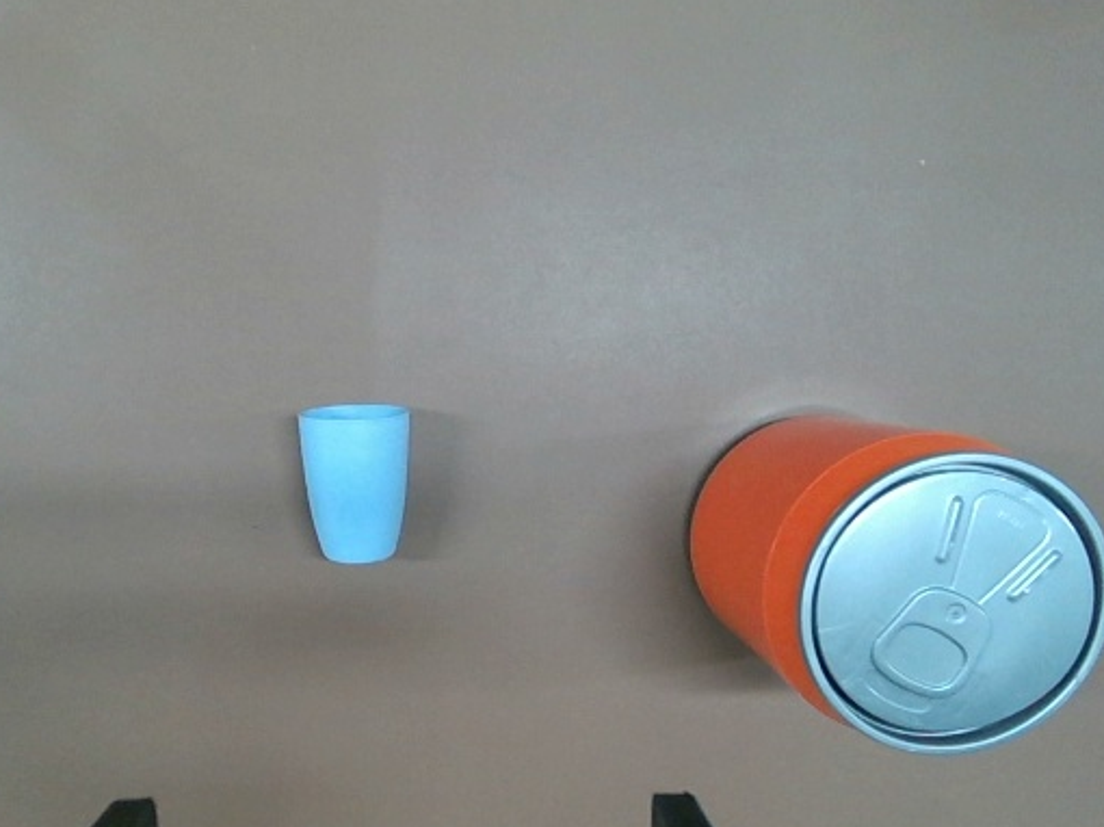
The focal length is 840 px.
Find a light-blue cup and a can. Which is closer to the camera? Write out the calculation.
Light-blue cup: at (358, 440), depth ≈ 57.1 cm
Can: at (916, 574), depth ≈ 43.5 cm
Depths: 43.5 < 57.1
Closer: can
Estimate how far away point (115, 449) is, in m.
0.640
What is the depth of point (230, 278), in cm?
61.7
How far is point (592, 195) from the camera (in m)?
0.600
